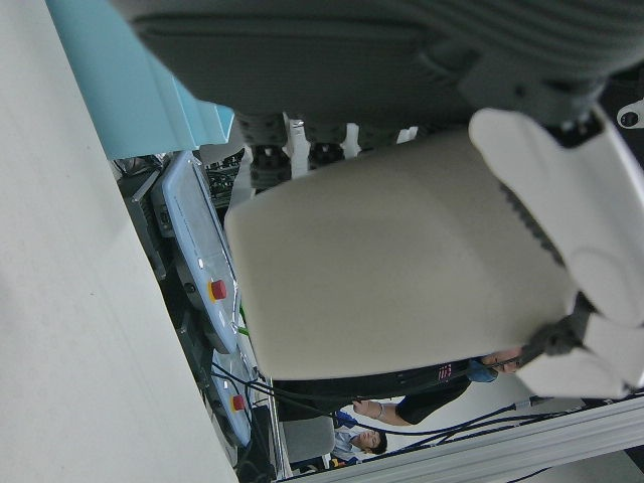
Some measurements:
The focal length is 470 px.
**Work out how far the surface at (429,230) is from the camera's viewpoint. Report lengths in mm.**
111 mm, roughly.

**Report the point-to-point distance between the surface at (483,44) and the surface at (475,151). Report lengths in mm.**
That's roughly 48 mm.

**Tell me: the surface at (397,222) or the surface at (483,44), which is nearer the camera?**
Going with the surface at (483,44).

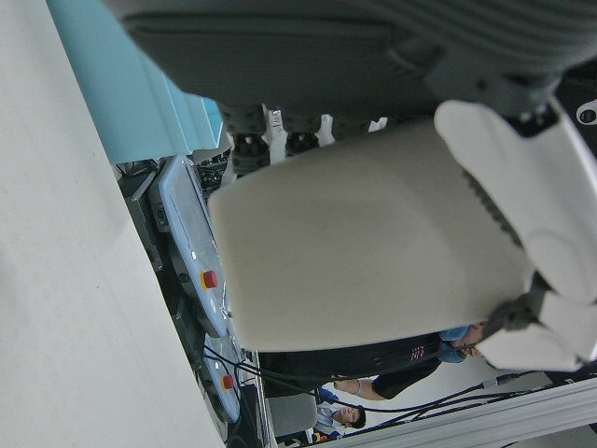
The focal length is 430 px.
**Work out how far the surface at (359,213) is from the camera's viewpoint. Report lengths in mm.**
113 mm, roughly.

**Report the point-to-point distance between the surface at (359,213) and the surface at (168,332). Report lengths in mm.**
That's roughly 488 mm.

**Tell me: the surface at (158,231) or the surface at (168,332), which is nearer the camera?**
Going with the surface at (168,332).

